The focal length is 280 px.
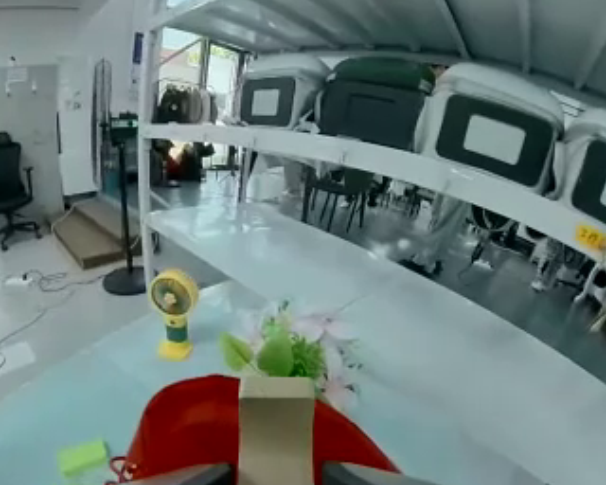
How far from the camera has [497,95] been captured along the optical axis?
543 mm

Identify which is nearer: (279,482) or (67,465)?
(279,482)

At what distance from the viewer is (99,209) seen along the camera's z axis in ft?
9.091

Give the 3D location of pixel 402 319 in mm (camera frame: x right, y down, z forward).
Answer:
(275, 199, 739)

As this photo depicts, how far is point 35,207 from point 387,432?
4012 mm

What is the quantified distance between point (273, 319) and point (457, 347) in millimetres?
595

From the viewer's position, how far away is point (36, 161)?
257.8cm

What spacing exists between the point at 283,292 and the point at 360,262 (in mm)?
432

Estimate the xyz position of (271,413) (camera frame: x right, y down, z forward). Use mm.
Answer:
(-11, 62, 90)

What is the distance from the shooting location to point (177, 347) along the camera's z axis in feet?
1.448

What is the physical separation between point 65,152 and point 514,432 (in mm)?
4315

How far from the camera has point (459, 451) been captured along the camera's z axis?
0.353 meters

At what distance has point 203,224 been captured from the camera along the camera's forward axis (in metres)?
1.169

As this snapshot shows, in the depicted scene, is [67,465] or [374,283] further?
[374,283]

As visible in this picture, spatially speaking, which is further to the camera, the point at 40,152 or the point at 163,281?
the point at 40,152

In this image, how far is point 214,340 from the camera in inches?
19.63

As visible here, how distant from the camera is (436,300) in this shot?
908mm

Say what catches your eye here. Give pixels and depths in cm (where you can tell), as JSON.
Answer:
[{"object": "red container", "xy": [177, 434]}, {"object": "tan block", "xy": [277, 463], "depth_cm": 8.3}]
